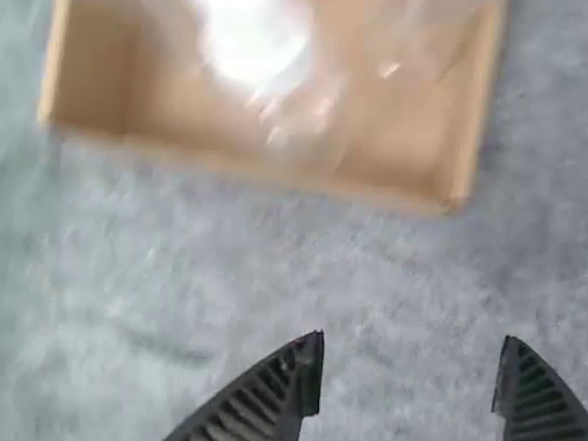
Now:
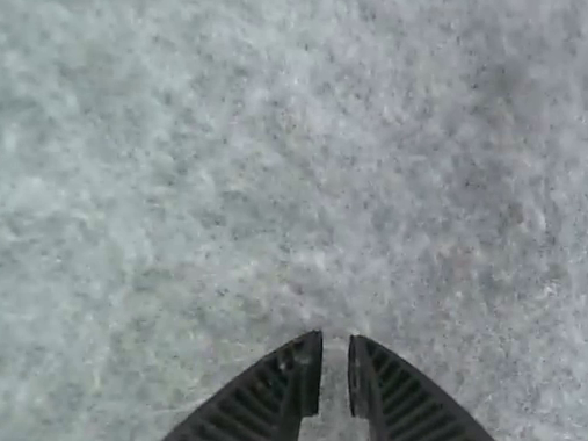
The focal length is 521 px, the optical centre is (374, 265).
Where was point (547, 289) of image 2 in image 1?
hidden
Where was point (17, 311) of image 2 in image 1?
out of view
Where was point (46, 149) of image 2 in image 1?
hidden
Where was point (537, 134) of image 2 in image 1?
[536, 304]
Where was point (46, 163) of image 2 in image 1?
hidden
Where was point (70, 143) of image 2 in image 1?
hidden
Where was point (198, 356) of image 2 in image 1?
out of view
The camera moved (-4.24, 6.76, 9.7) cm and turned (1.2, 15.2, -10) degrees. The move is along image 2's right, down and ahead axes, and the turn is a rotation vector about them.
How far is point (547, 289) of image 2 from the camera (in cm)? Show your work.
Match in image 1: hidden, so can't triangulate
Depth ~ 15.2 cm
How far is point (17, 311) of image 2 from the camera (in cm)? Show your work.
Match in image 1: out of view, so can't triangulate
Depth ~ 11.5 cm
